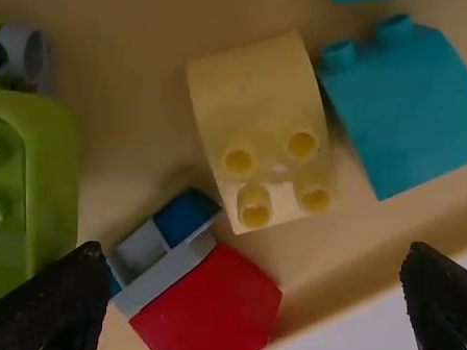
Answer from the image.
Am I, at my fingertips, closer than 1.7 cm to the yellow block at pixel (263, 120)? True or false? false
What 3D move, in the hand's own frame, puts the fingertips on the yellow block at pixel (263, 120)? 0.2 cm right, 2.7 cm up, 2.3 cm forward
